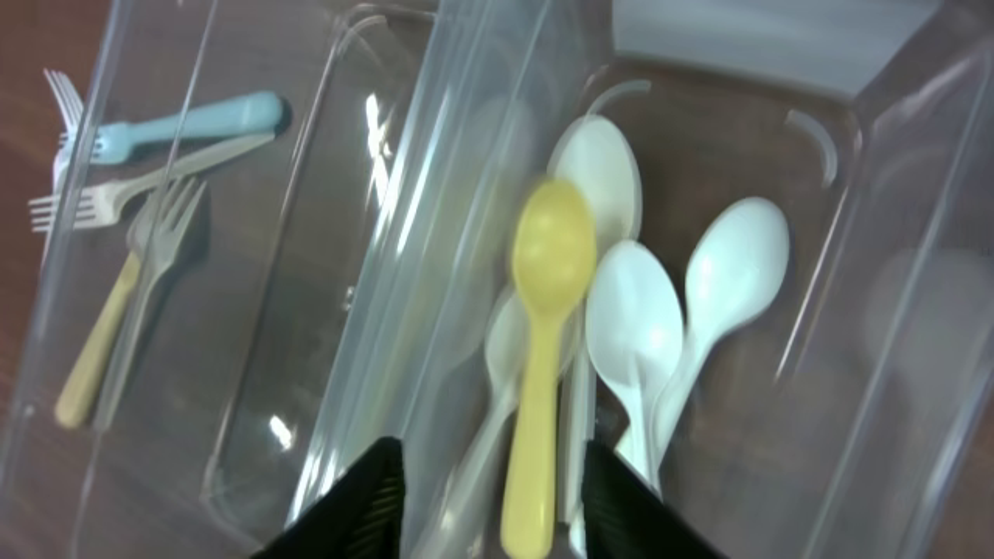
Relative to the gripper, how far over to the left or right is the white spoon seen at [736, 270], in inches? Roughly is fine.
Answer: right: 4 in
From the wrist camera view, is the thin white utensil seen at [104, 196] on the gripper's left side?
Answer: yes
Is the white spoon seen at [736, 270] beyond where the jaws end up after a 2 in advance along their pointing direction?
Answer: yes
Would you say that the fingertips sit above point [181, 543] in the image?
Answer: yes
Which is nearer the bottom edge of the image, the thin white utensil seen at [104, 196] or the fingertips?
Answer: the fingertips
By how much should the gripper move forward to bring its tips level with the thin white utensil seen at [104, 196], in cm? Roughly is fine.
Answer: 23 cm
